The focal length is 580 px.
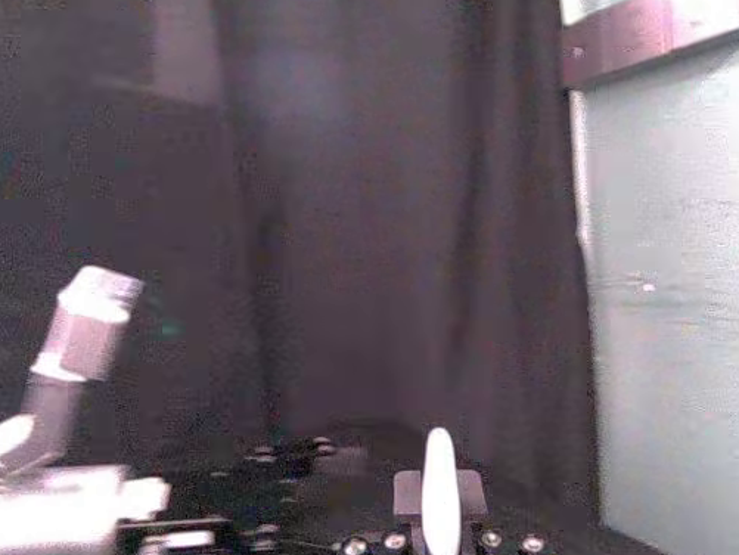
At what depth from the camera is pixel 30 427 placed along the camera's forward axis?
1.000 feet

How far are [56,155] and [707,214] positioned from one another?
31.01 inches

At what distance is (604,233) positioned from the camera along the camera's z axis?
2.724ft

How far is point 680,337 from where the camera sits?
0.737m

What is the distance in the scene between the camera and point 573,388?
0.836 m

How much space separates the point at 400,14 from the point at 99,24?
38.6cm

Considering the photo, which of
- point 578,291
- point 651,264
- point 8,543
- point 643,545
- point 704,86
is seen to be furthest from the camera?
point 578,291

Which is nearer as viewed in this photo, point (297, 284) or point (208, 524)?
point (208, 524)

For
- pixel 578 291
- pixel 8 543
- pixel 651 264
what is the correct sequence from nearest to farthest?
1. pixel 8 543
2. pixel 651 264
3. pixel 578 291

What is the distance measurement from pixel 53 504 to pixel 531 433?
2.277 ft

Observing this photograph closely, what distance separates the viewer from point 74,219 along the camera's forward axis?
71.2cm

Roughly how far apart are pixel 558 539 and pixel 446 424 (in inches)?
14.96

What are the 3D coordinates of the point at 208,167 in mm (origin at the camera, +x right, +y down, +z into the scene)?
(-204, -141, 751)

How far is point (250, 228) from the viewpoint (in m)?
0.779

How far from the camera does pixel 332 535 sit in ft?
1.777

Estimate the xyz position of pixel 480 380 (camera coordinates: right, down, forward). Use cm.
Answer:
(16.6, 15.4, 86.6)

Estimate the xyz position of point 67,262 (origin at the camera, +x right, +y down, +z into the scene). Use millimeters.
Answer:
(-364, -19, 714)

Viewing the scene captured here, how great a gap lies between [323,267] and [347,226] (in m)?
0.067

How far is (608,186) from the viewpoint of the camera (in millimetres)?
814

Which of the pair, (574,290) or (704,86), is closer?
(704,86)

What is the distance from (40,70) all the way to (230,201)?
0.260 metres

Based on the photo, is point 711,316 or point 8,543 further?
point 711,316

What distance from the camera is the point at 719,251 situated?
0.681 meters
